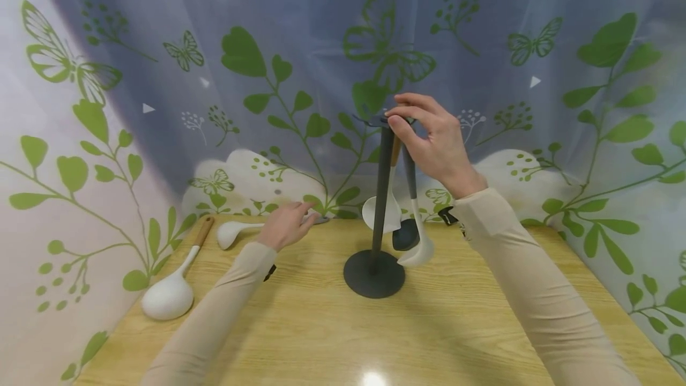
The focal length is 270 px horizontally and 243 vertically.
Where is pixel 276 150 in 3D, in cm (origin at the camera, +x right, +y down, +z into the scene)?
(-14.8, -10.5, 60.0)

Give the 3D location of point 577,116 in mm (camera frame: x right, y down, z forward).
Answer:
(441, -160, 507)

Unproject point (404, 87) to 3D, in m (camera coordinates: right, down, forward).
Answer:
(0.112, -0.214, 0.491)

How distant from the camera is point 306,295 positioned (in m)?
0.574

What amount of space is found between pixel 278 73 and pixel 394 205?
348 millimetres

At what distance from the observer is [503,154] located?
0.599 meters

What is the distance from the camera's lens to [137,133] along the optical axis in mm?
599

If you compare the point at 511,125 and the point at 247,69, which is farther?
the point at 511,125

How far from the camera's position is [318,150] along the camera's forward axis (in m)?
0.574

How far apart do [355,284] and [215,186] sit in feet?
1.521

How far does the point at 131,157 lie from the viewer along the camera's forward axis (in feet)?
1.828

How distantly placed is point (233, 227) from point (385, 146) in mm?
482

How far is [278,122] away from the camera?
0.539m

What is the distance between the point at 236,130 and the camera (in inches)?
22.85

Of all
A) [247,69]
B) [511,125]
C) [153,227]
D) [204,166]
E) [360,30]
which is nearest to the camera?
[360,30]

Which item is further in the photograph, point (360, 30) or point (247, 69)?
point (247, 69)

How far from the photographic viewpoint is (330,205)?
725 mm

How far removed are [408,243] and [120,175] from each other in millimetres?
584

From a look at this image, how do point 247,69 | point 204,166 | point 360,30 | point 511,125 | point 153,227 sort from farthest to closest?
point 204,166 > point 153,227 > point 511,125 > point 247,69 > point 360,30

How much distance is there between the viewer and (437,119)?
32.5cm

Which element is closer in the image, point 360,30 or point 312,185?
point 360,30

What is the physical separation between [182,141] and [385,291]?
1.981ft

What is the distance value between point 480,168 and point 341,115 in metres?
0.367
